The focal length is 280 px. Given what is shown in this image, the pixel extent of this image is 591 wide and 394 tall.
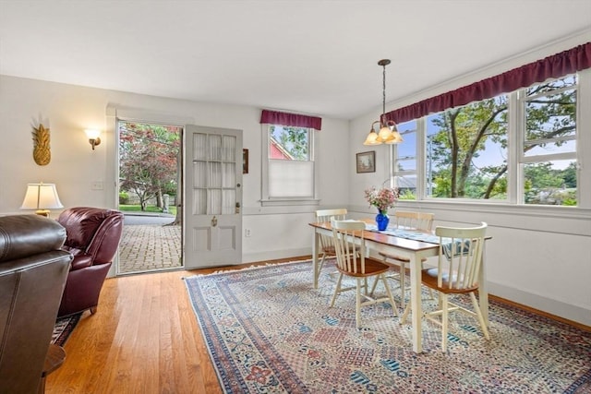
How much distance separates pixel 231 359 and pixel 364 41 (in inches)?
109

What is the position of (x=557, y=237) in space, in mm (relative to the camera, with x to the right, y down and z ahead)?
(2355, 365, 2545)

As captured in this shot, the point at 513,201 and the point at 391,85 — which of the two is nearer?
the point at 513,201

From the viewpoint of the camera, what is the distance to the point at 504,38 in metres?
2.48

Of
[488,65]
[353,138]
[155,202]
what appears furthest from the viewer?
[155,202]

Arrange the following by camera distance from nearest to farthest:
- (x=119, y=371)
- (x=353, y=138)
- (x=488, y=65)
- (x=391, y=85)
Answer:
(x=119, y=371), (x=488, y=65), (x=391, y=85), (x=353, y=138)

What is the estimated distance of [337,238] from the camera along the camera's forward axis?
8.35 feet

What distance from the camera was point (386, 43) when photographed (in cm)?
257

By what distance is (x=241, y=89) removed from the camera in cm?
369

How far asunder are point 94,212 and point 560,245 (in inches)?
170

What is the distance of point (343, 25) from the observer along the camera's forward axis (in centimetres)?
228

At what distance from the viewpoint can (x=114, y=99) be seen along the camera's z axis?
3705 millimetres

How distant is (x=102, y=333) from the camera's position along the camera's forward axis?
2254 mm

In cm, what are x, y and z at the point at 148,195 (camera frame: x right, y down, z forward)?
(-528, -7, 1014)

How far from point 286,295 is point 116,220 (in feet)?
6.09

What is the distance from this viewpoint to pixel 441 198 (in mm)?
3664

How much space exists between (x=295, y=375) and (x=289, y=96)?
3351 mm

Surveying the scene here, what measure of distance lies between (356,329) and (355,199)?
3.06 m

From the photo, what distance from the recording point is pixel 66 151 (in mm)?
3518

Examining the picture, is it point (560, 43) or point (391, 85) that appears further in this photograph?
point (391, 85)

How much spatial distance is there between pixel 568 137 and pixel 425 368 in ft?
7.89

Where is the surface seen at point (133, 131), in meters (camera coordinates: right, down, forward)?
(-4.90, -1.98, 8.55)

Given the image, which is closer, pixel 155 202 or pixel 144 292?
pixel 144 292
